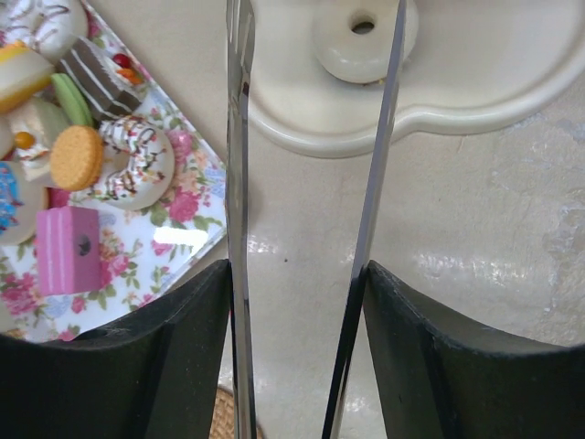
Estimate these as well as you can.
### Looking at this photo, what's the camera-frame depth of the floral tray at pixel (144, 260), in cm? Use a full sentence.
From the viewpoint of this photo, the floral tray at pixel (144, 260) is 27.9 cm away.

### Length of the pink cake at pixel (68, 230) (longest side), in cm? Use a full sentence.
The physical length of the pink cake at pixel (68, 230) comes to roughly 6.5 cm.

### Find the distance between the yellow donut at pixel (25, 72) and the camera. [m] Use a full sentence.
The yellow donut at pixel (25, 72) appears at a camera distance of 0.256 m.

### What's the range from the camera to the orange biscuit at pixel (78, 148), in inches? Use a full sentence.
From where the picture was taken, the orange biscuit at pixel (78, 148) is about 9.8 in away.

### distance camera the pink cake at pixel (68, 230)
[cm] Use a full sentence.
The range from the camera to the pink cake at pixel (68, 230) is 26.4 cm.

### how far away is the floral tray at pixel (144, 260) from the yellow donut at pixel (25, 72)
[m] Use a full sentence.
From the yellow donut at pixel (25, 72) to the floral tray at pixel (144, 260) it is 0.159 m.

